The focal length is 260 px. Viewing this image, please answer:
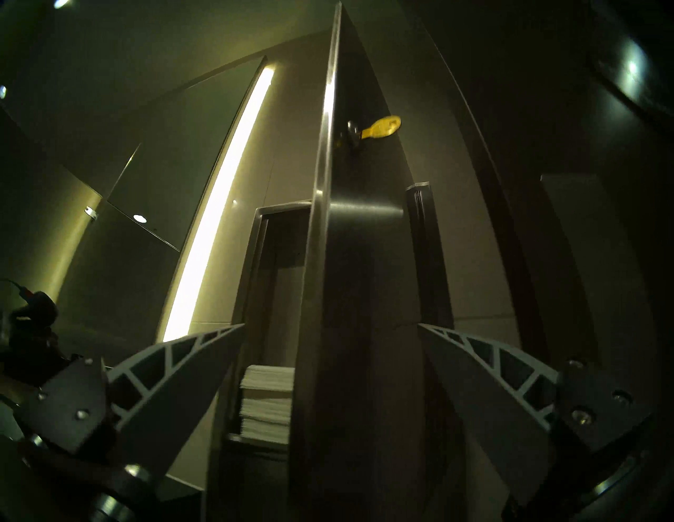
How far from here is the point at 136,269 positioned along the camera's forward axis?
0.683m

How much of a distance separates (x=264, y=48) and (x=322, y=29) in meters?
0.340

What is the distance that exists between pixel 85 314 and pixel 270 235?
2.308ft

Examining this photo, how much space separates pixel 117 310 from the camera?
64.5 cm

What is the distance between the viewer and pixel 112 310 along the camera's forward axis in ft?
2.153

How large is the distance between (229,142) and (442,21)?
70.1cm

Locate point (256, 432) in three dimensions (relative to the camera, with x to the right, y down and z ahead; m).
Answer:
(-0.138, 0.316, 0.431)

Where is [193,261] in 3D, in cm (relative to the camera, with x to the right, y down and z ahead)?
(-35.6, 0.7, 63.6)

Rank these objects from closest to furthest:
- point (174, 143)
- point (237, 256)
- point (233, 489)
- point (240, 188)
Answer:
point (233, 489) < point (237, 256) < point (240, 188) < point (174, 143)

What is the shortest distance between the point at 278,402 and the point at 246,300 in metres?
0.221

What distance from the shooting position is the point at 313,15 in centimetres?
115.1

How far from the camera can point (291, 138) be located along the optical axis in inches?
31.13

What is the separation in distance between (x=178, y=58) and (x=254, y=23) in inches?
20.09

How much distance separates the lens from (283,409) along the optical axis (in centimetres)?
43.3

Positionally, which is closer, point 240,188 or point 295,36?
point 240,188

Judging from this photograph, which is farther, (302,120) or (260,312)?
(302,120)

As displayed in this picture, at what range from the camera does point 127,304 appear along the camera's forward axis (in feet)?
2.095

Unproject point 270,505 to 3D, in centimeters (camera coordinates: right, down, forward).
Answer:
(-10.9, 43.2, 37.2)

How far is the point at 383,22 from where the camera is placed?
1.065 m

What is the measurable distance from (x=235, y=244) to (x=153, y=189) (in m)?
0.474

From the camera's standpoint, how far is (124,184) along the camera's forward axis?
38.00 inches

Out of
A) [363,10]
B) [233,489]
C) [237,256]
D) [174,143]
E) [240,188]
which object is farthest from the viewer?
[363,10]

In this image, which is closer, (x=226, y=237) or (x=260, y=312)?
(x=260, y=312)
